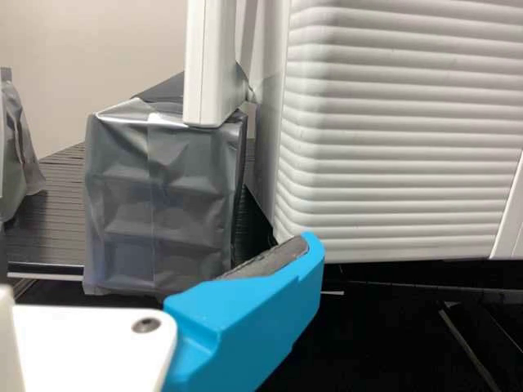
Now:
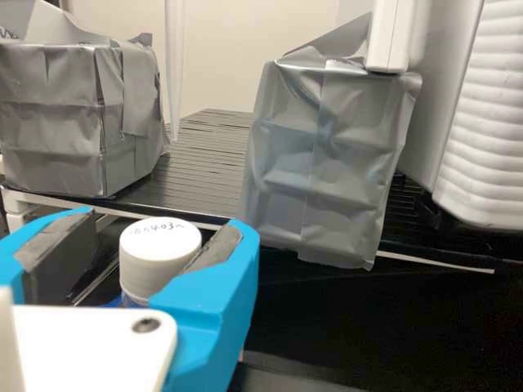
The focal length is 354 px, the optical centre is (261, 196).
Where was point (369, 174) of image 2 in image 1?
[208, 219]
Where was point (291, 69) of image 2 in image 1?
[113, 123]
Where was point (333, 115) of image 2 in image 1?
[163, 165]
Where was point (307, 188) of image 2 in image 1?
[152, 235]
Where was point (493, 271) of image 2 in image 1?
[342, 292]
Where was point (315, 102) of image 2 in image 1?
[143, 154]
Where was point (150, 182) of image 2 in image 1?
[12, 231]
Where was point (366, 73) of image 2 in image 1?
[187, 126]
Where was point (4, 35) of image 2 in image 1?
out of view
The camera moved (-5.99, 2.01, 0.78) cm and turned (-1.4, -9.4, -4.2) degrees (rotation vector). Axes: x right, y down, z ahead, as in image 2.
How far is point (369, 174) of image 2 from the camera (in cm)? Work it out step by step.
Match in image 1: (208, 219)
Lens distortion: small
Without the rotation = (208, 219) rotated by (1.4, 9.4, 4.2) degrees = (265, 208)
Parallax in x = 265 − 369 = -104 px
Pixels from centre = 265 − 261 = 4 px
Depth = (focal length × move right − pixels from centre × move ahead) ÷ parallax = (354 × (-5.99) − 4 × 0.78) ÷ (-104) = (-2120.46 − 3.12) ÷ (-104) = -2123.58 ÷ (-104) = 20.4 cm
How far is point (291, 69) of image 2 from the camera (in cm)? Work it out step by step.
Match in image 1: (113, 123)
Lens distortion: small
Without the rotation = (113, 123) rotated by (1.4, 9.4, 4.2) degrees = (182, 110)
Parallax in x = 182 − 291 = -109 px
Pixels from centre = 182 − 261 = -79 px
Depth = (focal length × move right − pixels from centre × move ahead) ÷ parallax = (354 × (-5.99) − (-79) × 0.78) ÷ (-109) = (-2120.46 − (-61.62)) ÷ (-109) = -2058.84 ÷ (-109) = 18.9 cm
